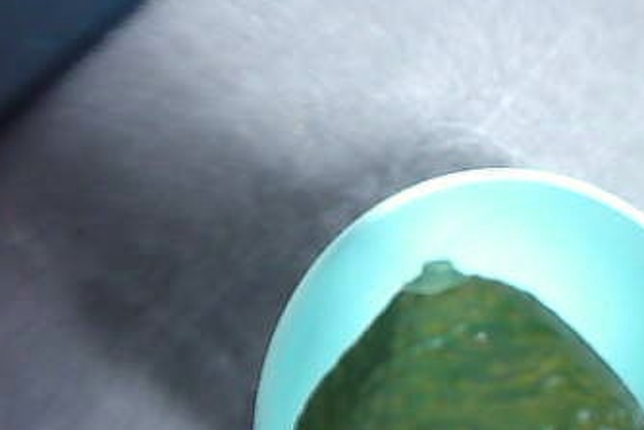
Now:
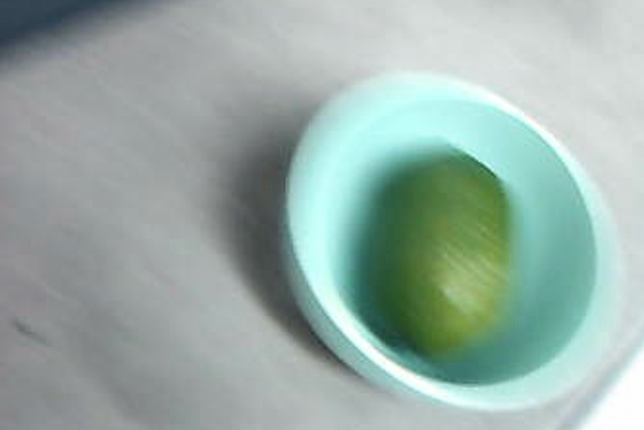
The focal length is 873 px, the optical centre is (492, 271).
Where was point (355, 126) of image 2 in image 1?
[336, 279]
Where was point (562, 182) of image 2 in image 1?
out of view
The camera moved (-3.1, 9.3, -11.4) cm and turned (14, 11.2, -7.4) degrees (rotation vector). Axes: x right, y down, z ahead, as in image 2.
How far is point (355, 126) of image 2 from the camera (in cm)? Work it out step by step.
Match in image 1: (336, 279)
Lens distortion: small
Without the rotation = (336, 279) rotated by (-14, -11.2, 7.4) degrees = (128, 470)
Parallax in y = 470 − 126 = 344 px
Pixels from centre = 470 − 271 = 199 px
Depth = (focal length × move down − pixels from centre × move ahead) ÷ parallax = (873 × 9.3 − 199 × (-11.4)) ÷ 344 = (8118.9 − (-2268.6)) ÷ 344 = 10387.5 ÷ 344 = 30.2 cm
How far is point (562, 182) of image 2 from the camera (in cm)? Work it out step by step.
Match in image 1: out of view, so can't triangulate
Estimated depth ≈ 34.0 cm
